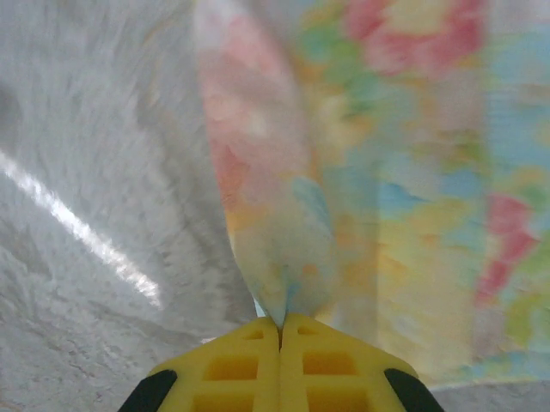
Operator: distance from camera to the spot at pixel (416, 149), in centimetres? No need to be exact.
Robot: about 11 centimetres
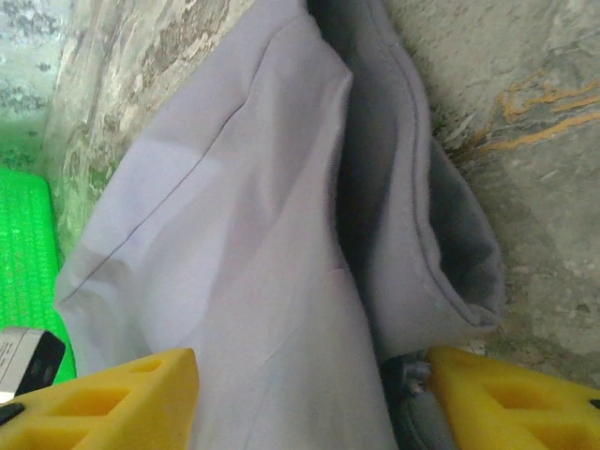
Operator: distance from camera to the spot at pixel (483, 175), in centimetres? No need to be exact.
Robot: about 10 centimetres
